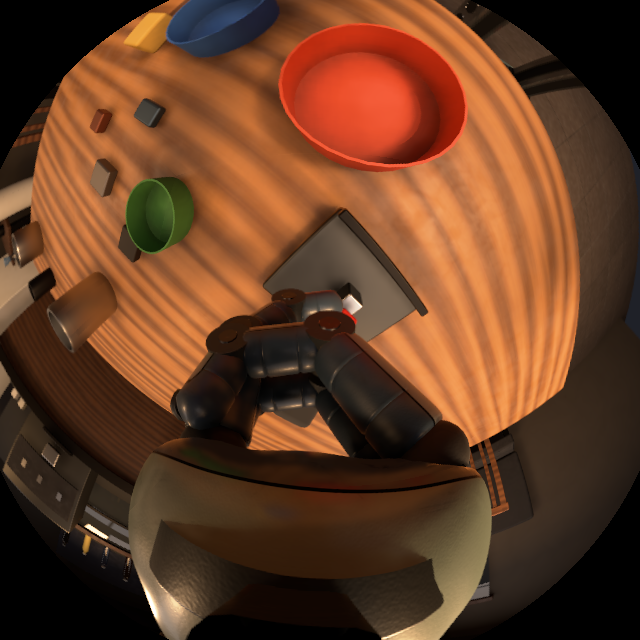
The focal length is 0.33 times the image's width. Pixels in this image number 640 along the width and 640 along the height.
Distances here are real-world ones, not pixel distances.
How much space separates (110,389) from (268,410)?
2006 millimetres

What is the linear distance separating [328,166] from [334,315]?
17.5 centimetres

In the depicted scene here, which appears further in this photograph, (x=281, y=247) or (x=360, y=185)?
(x=281, y=247)

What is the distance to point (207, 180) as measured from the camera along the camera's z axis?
7.00 inches

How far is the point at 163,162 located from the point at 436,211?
1.063ft

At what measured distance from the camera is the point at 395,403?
44 millimetres

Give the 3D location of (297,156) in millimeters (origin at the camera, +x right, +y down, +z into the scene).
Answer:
(-22, -160, 165)

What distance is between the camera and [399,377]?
0.052m

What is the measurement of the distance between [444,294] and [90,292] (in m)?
0.565

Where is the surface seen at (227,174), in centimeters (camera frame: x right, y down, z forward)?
(-9.8, -15.5, 17.5)

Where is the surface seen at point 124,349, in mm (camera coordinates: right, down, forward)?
(-488, 74, 370)

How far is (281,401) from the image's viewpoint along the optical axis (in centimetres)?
7.7

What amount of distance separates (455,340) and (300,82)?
38.0 centimetres

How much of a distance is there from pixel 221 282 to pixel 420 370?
1.070 feet

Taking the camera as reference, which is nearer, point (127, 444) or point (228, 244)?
point (228, 244)

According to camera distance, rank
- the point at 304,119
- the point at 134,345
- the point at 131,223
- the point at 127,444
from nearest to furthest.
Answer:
the point at 304,119, the point at 131,223, the point at 134,345, the point at 127,444

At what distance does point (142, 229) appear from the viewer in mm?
192

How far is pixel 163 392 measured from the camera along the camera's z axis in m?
0.452

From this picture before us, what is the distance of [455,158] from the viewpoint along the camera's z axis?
14.4cm

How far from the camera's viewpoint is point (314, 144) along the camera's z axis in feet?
0.417

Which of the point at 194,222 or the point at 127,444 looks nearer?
the point at 194,222

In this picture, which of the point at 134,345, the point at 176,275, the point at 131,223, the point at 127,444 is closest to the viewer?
the point at 131,223

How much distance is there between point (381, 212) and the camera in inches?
7.56
